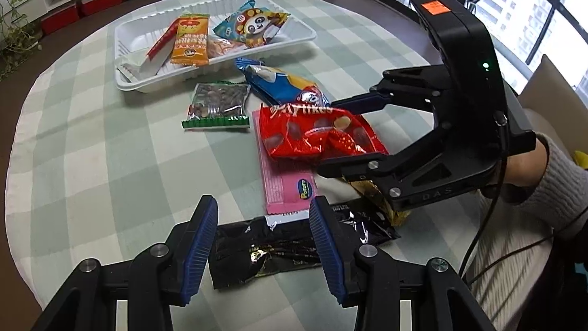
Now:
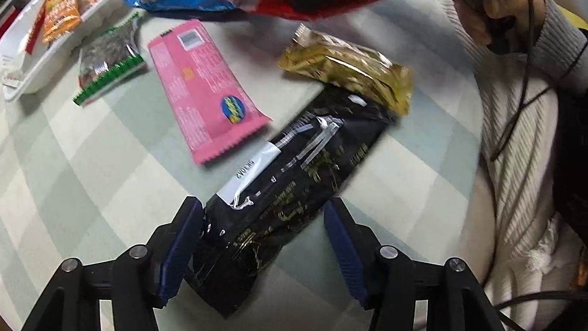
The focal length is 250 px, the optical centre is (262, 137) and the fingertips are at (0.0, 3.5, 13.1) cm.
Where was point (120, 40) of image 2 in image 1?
[234, 97]
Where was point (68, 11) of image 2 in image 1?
[199, 47]
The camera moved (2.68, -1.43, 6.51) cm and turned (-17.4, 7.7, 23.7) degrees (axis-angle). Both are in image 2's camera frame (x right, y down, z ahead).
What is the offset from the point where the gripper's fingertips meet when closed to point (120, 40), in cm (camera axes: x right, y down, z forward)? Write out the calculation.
In image 1: (234, 97)
Lens distortion: too large to triangulate
Depth by eye ≈ 17.9 cm
Right of the camera ≈ -12.2 cm
Down from the camera ≈ -8.3 cm
From the fingertips = (right, down, depth) - fingertips = (-12.2, -8.3, 17.9) - (0.0, 3.5, 13.1) = (-12.2, -11.8, 4.8) cm
Between the fingers? no
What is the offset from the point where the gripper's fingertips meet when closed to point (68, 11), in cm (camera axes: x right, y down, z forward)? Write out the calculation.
In image 1: (199, 47)
Lens distortion: too large to triangulate
Depth by eye ≈ 16.8 cm
Right of the camera ≈ -19.3 cm
Down from the camera ≈ -12.6 cm
From the fingertips = (right, down, depth) - fingertips = (-19.3, -12.6, 16.8) - (0.0, 3.5, 13.1) = (-19.3, -16.1, 3.7) cm
Between the fingers? no
